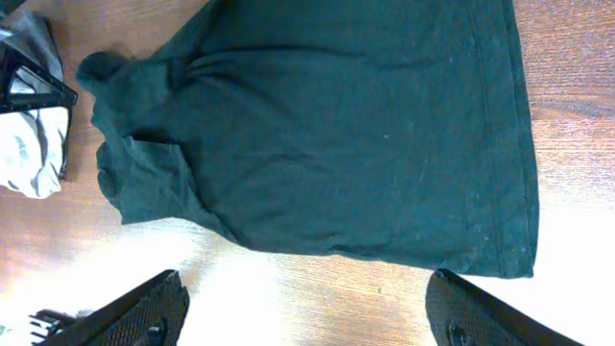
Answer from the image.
<question>Fingertips to the cloth at (314,129), what's the distance?</question>
<answer>That's about 26.2 cm.</answer>
